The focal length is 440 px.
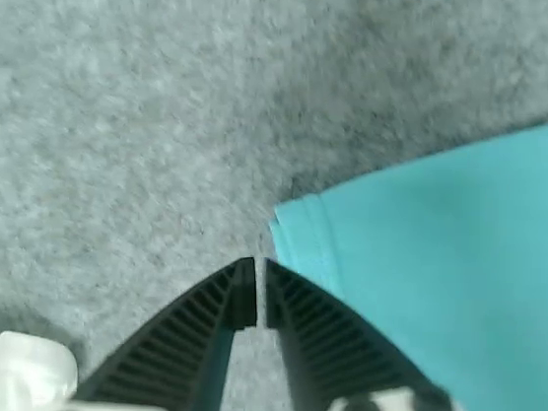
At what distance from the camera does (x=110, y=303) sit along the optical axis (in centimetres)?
20.3

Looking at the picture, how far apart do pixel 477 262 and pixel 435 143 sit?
2.01 inches

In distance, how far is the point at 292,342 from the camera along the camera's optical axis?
3.80 inches

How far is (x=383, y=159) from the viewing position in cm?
18.5

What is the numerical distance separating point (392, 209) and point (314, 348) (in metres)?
0.099

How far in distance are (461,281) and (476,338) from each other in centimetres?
2.4

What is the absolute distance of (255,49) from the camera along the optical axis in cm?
18.9

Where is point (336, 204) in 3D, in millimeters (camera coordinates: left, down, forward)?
(-26, 0, 181)

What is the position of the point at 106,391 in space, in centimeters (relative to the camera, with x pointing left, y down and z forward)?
(3.0, 3.3, 8.1)

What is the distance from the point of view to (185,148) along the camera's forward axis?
0.640ft

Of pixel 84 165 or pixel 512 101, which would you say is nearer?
pixel 512 101

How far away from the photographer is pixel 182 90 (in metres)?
0.194

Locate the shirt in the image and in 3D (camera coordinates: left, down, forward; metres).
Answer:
[440,254], at (-0.067, 0.020, 0.180)

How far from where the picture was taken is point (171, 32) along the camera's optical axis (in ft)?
0.632

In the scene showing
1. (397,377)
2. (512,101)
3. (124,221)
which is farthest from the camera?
(124,221)

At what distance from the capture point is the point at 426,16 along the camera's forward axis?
179mm

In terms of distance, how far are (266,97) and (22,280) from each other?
140mm

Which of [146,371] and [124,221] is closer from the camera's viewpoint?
[146,371]
